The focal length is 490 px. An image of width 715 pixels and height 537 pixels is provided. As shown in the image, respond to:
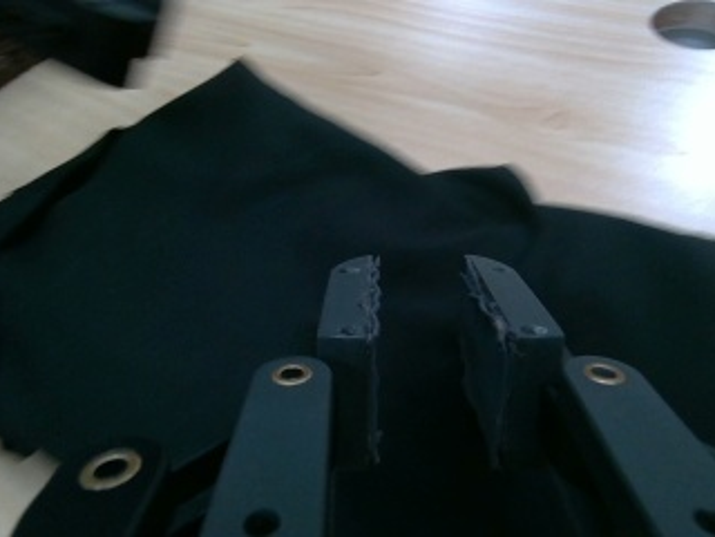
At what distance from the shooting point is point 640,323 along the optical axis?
0.16 m

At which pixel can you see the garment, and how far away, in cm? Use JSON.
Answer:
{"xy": [184, 224], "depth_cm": 21.8}

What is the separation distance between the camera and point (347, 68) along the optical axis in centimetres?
28.3

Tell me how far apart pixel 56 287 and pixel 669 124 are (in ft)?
0.93

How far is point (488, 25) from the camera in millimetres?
283

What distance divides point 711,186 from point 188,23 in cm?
33.8

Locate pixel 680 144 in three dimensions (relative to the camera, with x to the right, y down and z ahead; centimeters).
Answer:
(14.4, -5.5, 20.9)

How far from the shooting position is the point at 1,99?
335mm

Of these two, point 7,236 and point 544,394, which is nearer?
point 544,394

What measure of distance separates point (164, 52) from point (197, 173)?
151 mm

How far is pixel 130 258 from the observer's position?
0.22 m

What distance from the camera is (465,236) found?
18.9 cm

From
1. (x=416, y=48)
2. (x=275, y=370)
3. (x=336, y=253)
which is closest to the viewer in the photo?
(x=275, y=370)

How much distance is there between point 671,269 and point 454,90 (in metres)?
0.14

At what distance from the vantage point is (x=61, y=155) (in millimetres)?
286

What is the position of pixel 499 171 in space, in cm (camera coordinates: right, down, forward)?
(6.2, -4.2, 20.8)

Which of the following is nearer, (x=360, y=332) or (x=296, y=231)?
(x=360, y=332)

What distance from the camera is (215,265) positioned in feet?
0.66
